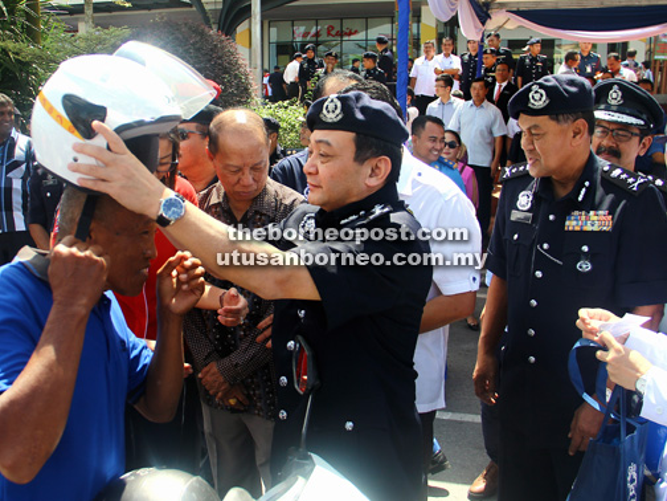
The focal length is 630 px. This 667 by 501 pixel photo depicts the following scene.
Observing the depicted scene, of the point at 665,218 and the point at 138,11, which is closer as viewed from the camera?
the point at 665,218

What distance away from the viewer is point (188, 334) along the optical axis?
9.90 ft

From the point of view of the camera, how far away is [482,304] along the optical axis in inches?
291

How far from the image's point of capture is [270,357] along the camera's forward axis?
9.41 feet

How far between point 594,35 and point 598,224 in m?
7.43

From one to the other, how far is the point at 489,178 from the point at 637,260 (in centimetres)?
724

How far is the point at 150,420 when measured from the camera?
215cm

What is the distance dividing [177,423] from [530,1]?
831 centimetres

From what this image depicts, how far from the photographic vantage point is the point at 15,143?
6564 mm

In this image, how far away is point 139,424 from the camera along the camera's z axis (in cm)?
218

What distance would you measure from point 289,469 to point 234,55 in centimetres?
447

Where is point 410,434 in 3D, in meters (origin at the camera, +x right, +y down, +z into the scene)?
(0.25, 0.60, 2.05)

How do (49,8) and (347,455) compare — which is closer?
(347,455)

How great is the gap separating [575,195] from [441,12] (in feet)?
19.4

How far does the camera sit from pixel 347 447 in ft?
6.32

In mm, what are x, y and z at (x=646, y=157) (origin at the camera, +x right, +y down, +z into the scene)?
(3641, -1086, 7162)

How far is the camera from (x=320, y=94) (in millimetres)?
3686

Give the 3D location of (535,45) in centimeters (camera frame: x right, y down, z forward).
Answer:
(349, -353, 1070)

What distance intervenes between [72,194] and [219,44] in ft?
13.0

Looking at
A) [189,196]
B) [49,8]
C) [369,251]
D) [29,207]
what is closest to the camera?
[369,251]

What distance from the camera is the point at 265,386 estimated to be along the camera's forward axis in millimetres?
2919

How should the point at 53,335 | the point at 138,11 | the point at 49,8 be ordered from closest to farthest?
the point at 53,335 → the point at 49,8 → the point at 138,11

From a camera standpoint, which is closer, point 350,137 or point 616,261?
point 350,137
